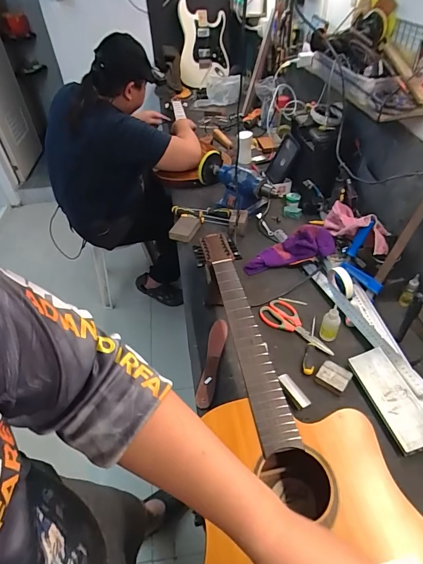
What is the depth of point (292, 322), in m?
0.84
